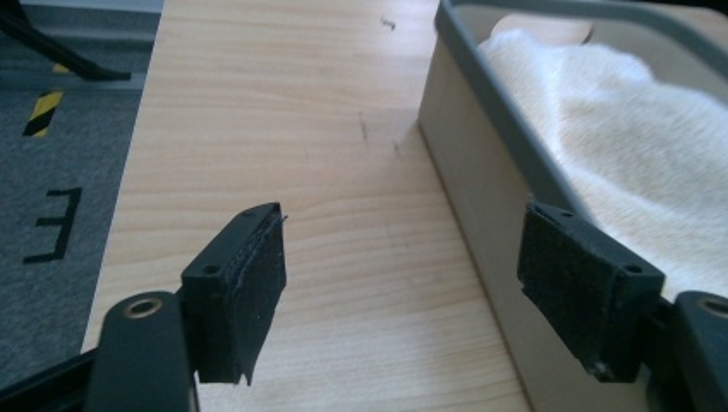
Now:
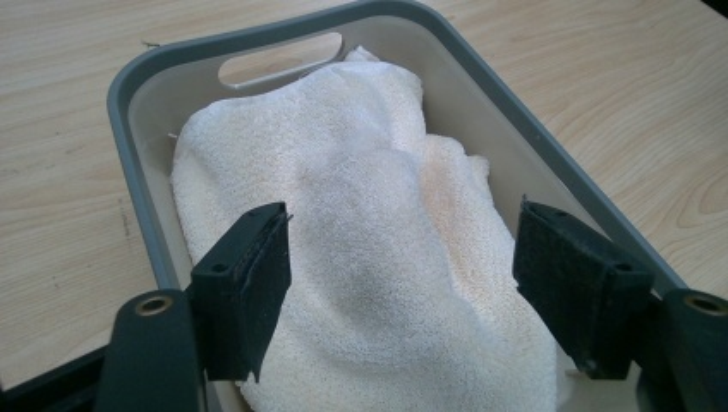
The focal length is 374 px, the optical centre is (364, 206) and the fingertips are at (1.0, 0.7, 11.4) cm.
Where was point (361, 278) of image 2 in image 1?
[688, 166]
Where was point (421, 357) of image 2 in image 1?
out of view
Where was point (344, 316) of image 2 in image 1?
[656, 202]
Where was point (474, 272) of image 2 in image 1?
out of view
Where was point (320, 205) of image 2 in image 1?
[612, 120]
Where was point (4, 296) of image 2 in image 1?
[266, 148]
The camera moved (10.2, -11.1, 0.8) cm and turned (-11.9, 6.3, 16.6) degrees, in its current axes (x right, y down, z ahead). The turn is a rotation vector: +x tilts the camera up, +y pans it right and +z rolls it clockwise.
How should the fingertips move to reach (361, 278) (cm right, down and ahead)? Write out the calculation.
Match in image 1: (688, 166)
Lens distortion: small
Corrected for the turn = (688, 166) rotated by (11.9, -6.3, -16.6) degrees = (606, 6)
Parallax in y = 6 - 278 = -272 px
Pixels from centre = 6 - 206 = -200 px
Depth = (focal length * move down - pixels from centre * move ahead) / parallax = (374 * (-11.1) - (-200) * 0.8) / (-272) = (-4151.4 - (-160)) / (-272) = -3991.4 / (-272) = 14.7 cm
Right of the camera = (x - centre x) * depth / focal length = (361 - 364) * 14.7 / 374 = -0.1 cm
Down from the camera = (y - centre y) * depth / focal length = (278 - 206) * 14.7 / 374 = 2.8 cm
Offset = (right, down, depth) - fingertips = (-0.1, 2.8, 14.7) - (1.0, 0.7, 11.4) = (-1.1, 2.1, 3.3) cm
Would closing now pinch that exact spot? no
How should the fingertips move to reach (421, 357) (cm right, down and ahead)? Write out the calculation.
Match in image 1: out of view, so can't triangulate
Depth by eye ≈ 14.1 cm
Right of the camera = (x - centre x) * depth / focal length = (421 - 364) * 14.1 / 374 = 2.1 cm
Down from the camera = (y - centre y) * depth / focal length = (357 - 206) * 14.1 / 374 = 5.7 cm
Offset = (right, down, depth) - fingertips = (2.1, 5.7, 14.1) - (1.0, 0.7, 11.4) = (1.1, 5.0, 2.7) cm
Would closing now pinch that exact spot? no
